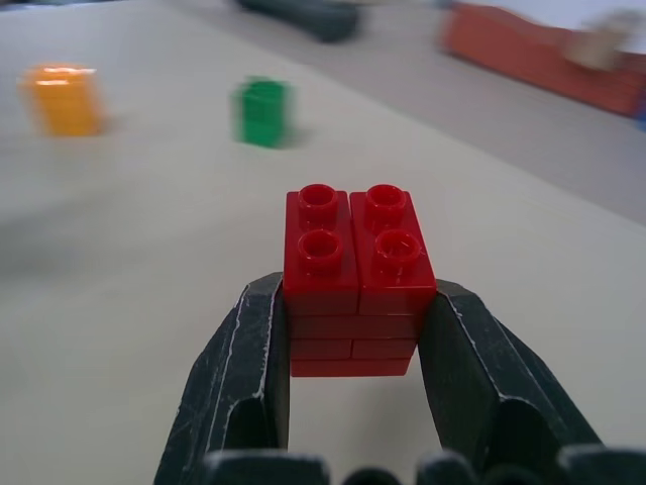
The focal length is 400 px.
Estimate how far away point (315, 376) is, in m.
0.102
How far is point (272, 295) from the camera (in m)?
0.079
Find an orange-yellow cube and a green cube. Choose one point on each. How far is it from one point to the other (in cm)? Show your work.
Orange-yellow cube: at (59, 88), depth ≈ 26.9 cm
Green cube: at (260, 101), depth ≈ 27.5 cm
Offset across the image ≈ 13.7 cm
Depth offset = 27.5 - 26.9 = 0.6 cm
Total distance = √(offset across the image² + depth offset²) = √(13.7² + 0.6²) = 13.7 cm
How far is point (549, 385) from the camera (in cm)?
6.0
